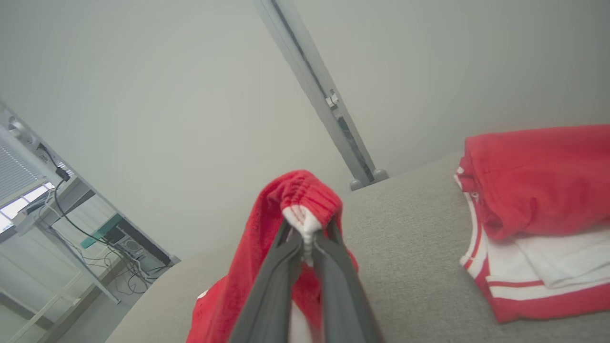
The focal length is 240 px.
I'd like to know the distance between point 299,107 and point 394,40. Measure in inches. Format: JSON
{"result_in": 10.3}

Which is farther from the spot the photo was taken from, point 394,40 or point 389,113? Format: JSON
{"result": "point 389,113"}

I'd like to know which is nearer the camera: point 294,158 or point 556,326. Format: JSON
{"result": "point 556,326"}

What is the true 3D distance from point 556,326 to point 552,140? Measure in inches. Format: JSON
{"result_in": 6.5}

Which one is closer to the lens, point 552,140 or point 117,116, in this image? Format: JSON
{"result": "point 552,140"}

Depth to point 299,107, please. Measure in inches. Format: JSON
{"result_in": 24.6}

